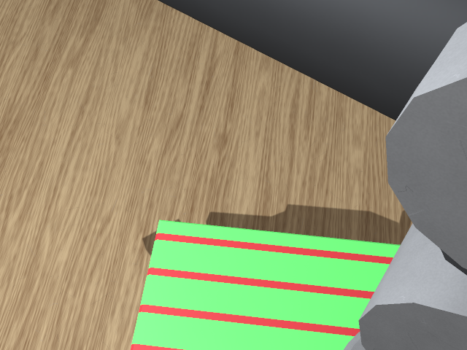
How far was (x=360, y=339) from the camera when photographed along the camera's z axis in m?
0.427

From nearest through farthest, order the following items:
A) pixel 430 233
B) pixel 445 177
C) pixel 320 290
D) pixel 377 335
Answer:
1. pixel 445 177
2. pixel 430 233
3. pixel 377 335
4. pixel 320 290

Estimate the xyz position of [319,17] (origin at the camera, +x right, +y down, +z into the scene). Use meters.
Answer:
(0.026, -0.047, 0.217)

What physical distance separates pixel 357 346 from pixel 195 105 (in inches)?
42.89

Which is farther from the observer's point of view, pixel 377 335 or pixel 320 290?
pixel 320 290

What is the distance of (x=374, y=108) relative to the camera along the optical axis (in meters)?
0.227

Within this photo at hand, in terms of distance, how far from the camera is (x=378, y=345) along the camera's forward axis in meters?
0.286

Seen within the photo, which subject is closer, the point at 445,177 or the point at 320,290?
the point at 445,177

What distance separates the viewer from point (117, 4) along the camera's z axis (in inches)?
65.31

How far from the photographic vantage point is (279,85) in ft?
4.940

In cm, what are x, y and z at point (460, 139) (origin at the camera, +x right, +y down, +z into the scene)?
(5.7, -0.9, 18.0)

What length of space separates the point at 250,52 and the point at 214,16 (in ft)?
4.357

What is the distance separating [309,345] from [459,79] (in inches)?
12.73

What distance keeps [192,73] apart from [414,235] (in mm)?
1281

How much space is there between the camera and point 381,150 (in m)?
1.402

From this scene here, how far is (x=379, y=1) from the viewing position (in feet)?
0.671

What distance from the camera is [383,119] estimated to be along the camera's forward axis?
4.751ft

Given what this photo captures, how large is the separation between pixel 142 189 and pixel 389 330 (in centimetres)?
110.7

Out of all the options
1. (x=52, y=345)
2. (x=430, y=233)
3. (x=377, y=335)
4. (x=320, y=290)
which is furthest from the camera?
(x=52, y=345)

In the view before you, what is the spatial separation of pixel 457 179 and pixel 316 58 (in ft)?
0.202

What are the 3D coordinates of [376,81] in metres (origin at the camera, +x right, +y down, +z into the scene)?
(0.042, -0.028, 0.214)

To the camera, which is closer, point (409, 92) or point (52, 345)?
point (409, 92)

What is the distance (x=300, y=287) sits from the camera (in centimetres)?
48.7
